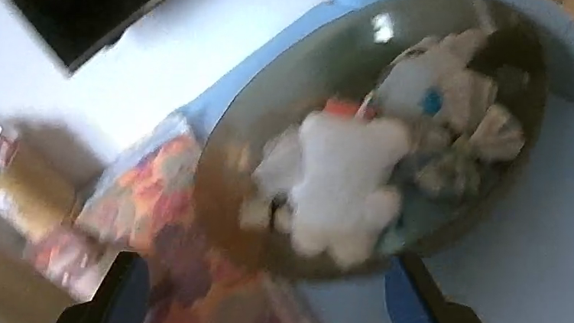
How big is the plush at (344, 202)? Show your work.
True span ≈ 8.7 cm
Opposite edges: (336, 261), (358, 118)
Span in pixels = √((358 - 336)² + (261 - 118)²) = 145 px
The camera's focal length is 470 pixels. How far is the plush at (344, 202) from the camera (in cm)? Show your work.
Distance from the camera = focal length · true span / span in pixels = 470 · 8.7 / 145 = 28.2 cm
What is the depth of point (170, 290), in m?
0.378
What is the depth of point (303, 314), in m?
0.296
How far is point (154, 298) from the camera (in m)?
0.383
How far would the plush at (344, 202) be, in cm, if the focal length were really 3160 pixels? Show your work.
Distance from the camera = focal length · true span / span in pixels = 3160 · 8.7 / 145 = 189.6 cm
